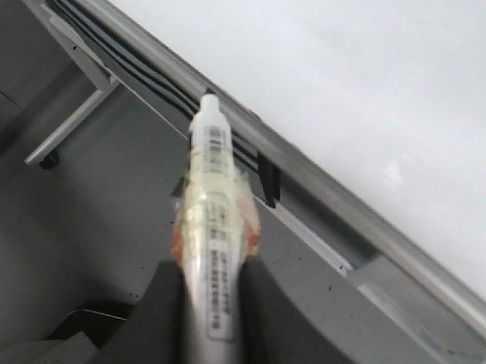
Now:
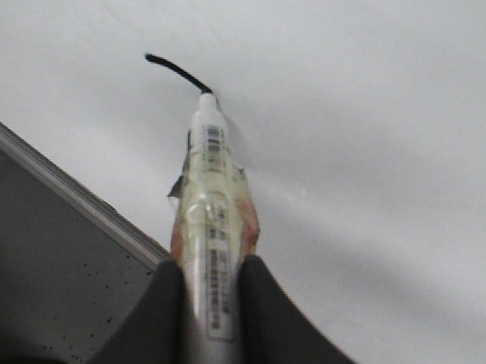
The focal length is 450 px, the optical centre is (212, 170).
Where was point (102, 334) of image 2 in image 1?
hidden
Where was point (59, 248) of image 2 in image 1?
[149, 205]
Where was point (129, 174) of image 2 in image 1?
[294, 82]
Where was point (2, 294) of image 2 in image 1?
[96, 241]
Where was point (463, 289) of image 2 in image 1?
out of view
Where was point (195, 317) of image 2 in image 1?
moved
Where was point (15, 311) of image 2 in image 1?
[107, 257]
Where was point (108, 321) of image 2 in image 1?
hidden
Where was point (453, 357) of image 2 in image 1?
out of view
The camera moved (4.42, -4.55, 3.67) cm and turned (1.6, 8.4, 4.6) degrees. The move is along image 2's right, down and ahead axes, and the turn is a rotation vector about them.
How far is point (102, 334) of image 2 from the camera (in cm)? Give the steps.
Match in image 1: hidden, so can't triangulate
Depth ≈ 102.7 cm
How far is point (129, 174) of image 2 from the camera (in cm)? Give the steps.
Match in image 1: (294, 82)
Lens distortion: small
Corrected for the turn = (294, 82) rotated by (-1.6, -8.4, -4.6) degrees = (220, 93)
Disparity in x = 220 − 129 = 91 px
Pixels from centre = 220 − 212 = 8 px
Depth = (focal length × move right − pixels from centre × move ahead) / disparity = (450 × 4.42 − 8 × 3.67) / 91 = (1989 − 29.36) / 91 = 1959.64 / 91 = 21.5 cm
